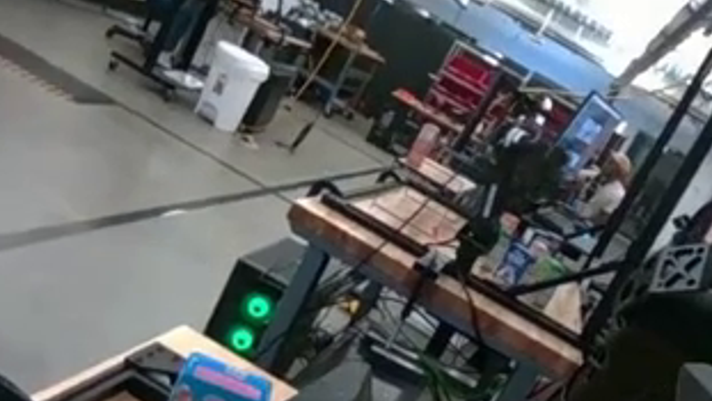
Which is closer to where the photo was taken from, the spot at (314,211) or the spot at (175,131)? Answer in a sentence.
Of the spot at (314,211) and the spot at (175,131), the shallower in depth is the spot at (314,211).
How far is the spot at (392,24) from where the picture was taken? Roughly is fine. Answer in a sentence.
The z-distance from the camera to the spot at (392,24) is 5.8 m.
3 m — is the spot at (452,232) closer than that to the camera? Return a boolean.
true
what is distance of the spot at (394,28) to the camera
Roughly is fine. Answer in a sentence.
The spot at (394,28) has a depth from the camera of 5.8 m.
What is the distance between the camera and the spot at (296,216)? Roughly is fine. Answer in a sentence.
Looking through the camera, the spot at (296,216) is about 1.8 m away.
